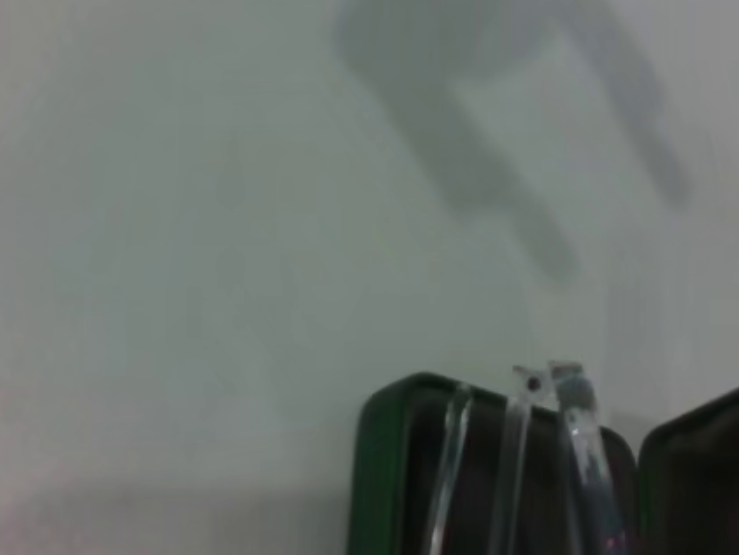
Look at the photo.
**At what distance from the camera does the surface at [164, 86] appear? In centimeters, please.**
21.6 cm

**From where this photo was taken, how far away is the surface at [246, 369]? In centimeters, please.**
20.6 cm

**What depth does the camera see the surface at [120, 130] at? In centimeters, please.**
20.7 cm

